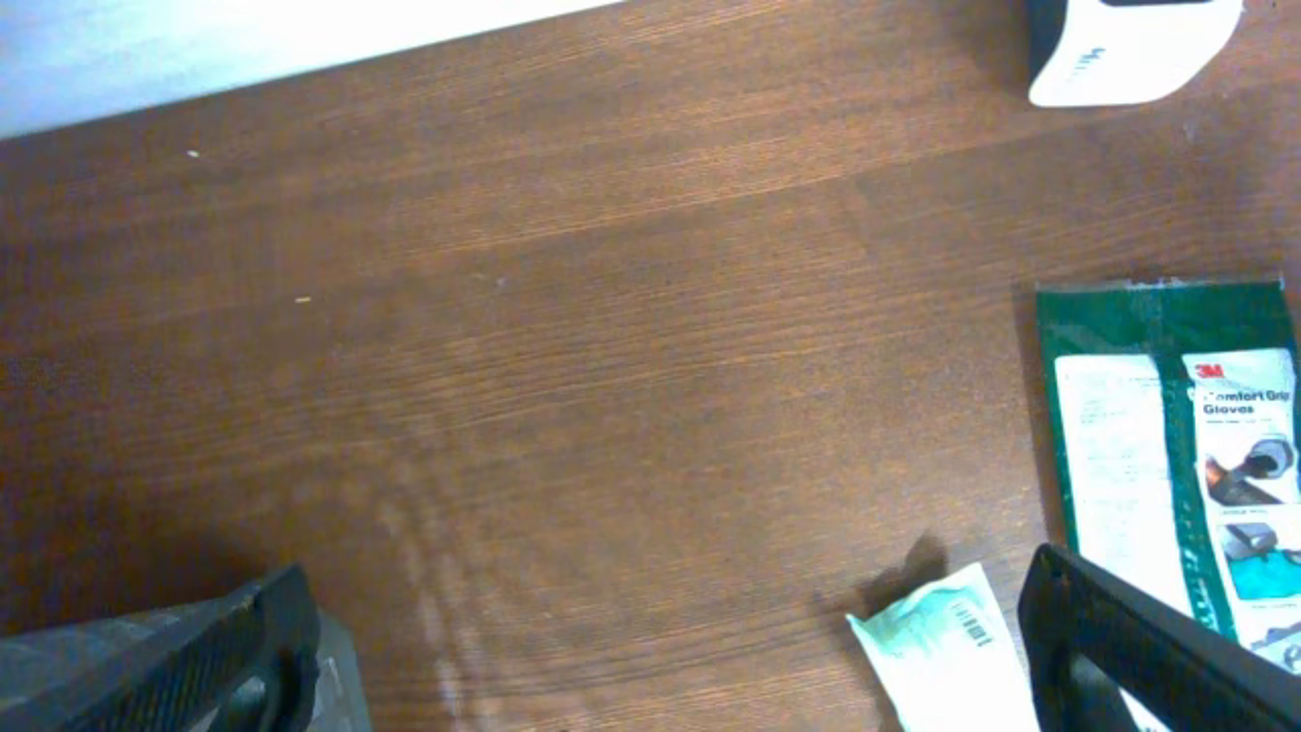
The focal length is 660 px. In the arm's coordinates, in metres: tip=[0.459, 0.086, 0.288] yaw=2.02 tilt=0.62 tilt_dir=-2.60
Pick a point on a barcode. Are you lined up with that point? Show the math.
Barcode: pixel (964, 617)
Spot straight below the gripper: (681, 505)
Gap right in the image: about 0.150 m
Gap up in the image: about -0.056 m
Image right, in the arm's axes = (cos(yaw), sin(yaw)) = (cos(2.02), sin(2.02)) = (-0.434, 0.901)
Image up, in the arm's axes = (-sin(yaw), cos(yaw)) = (-0.901, -0.434)
Move = gap right * image right + gap up * image up = 0.150 * (-0.434, 0.901) + (-0.056) * (-0.901, -0.434) = (-0.015, 0.159) m
Target = tip + move = (0.459, 0.086) + (-0.015, 0.159) = (0.444, 0.245) m
Length of the move = sqrt((-0.015)^2 + 0.159^2) = 0.160 m
Lined up (within 0.02 m)? 0.160 >= 0.02, so no
